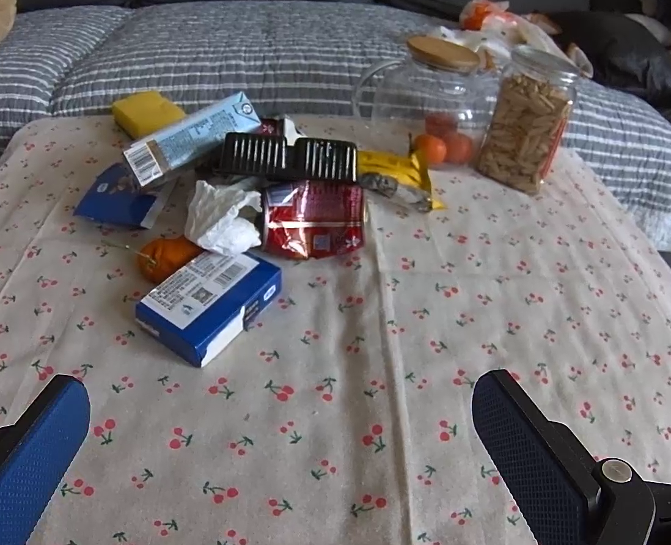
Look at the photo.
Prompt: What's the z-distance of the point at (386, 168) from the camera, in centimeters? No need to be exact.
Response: The depth is 43 centimeters.

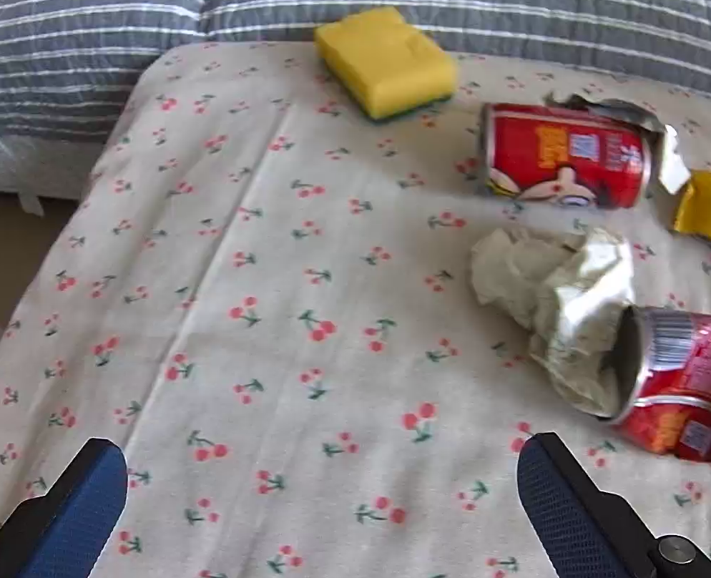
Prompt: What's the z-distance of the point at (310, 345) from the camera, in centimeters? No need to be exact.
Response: The depth is 23 centimeters.

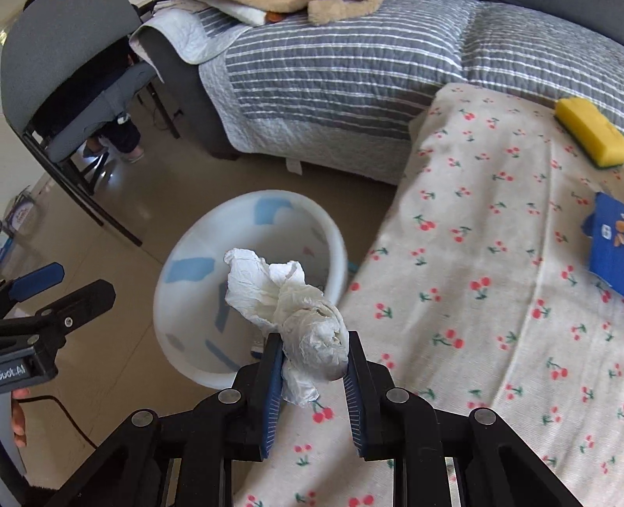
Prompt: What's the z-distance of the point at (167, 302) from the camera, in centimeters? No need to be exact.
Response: The depth is 25 centimeters.

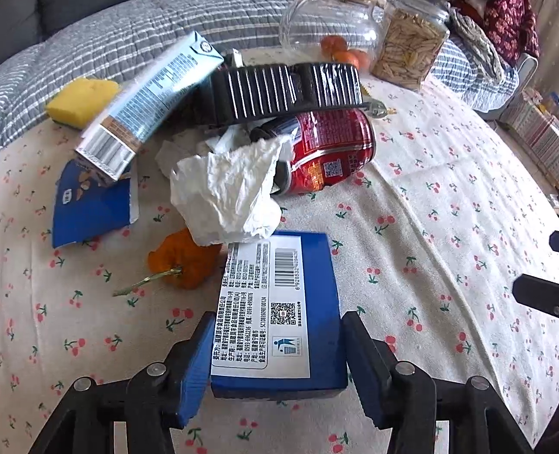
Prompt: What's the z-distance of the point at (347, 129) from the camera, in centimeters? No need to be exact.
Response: The depth is 18 centimeters.

